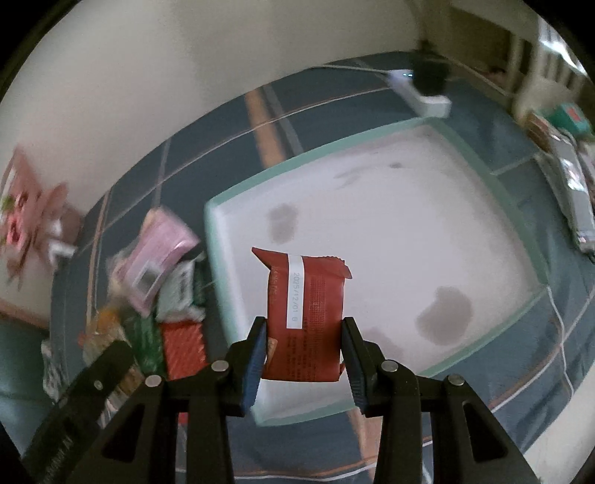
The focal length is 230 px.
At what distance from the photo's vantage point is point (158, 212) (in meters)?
0.207

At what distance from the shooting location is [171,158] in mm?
350

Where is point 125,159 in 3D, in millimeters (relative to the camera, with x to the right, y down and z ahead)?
(-413, -242, 379)

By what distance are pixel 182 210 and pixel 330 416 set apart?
30.2cm

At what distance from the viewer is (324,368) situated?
0.105m

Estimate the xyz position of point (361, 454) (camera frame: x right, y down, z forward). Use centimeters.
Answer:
(5.2, 16.4, 13.8)

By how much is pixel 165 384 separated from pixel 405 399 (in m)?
0.081

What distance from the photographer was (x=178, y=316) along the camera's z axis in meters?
0.199

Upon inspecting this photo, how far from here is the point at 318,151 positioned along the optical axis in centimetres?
22.3

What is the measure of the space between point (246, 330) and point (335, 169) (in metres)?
0.190

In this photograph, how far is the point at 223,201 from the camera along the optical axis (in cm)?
23.9

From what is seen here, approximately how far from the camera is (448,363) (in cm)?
14.2

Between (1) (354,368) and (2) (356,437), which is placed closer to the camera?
(1) (354,368)

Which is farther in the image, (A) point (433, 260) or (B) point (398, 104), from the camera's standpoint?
(B) point (398, 104)

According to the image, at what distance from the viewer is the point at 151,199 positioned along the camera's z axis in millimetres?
319

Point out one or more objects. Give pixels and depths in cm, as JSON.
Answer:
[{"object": "dark red packet", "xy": [307, 313], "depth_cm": 11.0}, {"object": "white tray", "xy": [465, 231], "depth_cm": 17.8}, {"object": "red patterned packet", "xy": [184, 344], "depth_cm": 20.3}]

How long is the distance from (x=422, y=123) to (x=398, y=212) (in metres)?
0.131

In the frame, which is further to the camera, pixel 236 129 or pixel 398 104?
pixel 236 129
